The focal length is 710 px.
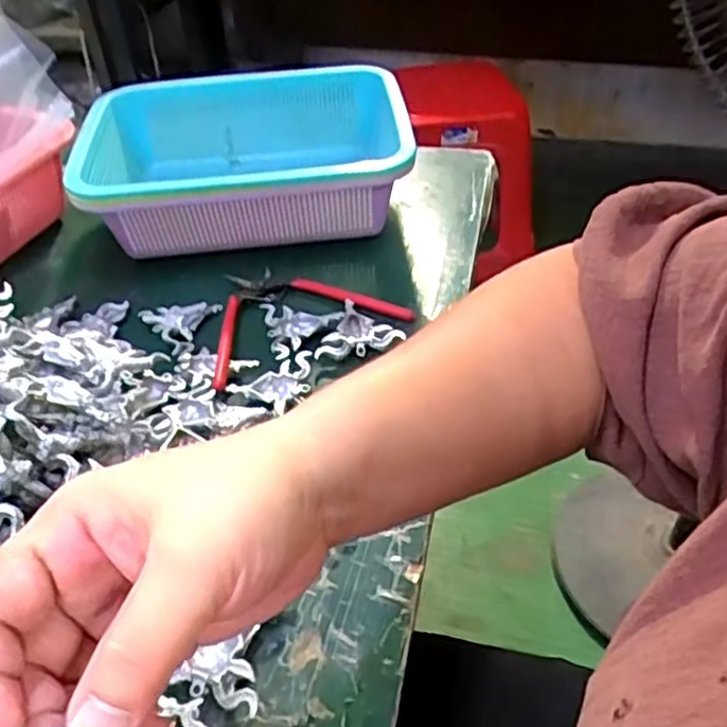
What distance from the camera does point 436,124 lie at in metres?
1.268

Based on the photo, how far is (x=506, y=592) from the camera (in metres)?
1.084

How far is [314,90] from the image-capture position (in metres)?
0.623

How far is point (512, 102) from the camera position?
1.187m

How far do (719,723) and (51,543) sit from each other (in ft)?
0.594

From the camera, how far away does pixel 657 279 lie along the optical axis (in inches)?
11.28

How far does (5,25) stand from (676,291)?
20.22 inches

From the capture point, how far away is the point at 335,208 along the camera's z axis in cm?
54.3

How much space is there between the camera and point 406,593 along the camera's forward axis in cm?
36.5

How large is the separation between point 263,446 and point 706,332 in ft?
0.526

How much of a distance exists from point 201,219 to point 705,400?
0.398m

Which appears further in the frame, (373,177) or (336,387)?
(373,177)

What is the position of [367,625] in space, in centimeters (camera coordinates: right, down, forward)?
(0.2, 13.0, 35.3)

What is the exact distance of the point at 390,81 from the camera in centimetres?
57.9

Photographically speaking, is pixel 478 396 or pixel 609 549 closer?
pixel 478 396

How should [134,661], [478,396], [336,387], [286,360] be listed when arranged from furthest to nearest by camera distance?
[286,360], [478,396], [336,387], [134,661]

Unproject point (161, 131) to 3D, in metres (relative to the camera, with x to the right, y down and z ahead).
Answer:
(-0.181, -0.208, 0.640)

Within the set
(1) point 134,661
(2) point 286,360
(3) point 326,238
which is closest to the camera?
(1) point 134,661

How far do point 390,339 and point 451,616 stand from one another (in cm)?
73.5

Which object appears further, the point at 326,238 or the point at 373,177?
the point at 326,238

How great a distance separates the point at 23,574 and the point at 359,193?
387mm

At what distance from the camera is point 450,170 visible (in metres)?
0.649

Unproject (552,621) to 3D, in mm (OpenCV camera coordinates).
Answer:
(288, 392, 1084)
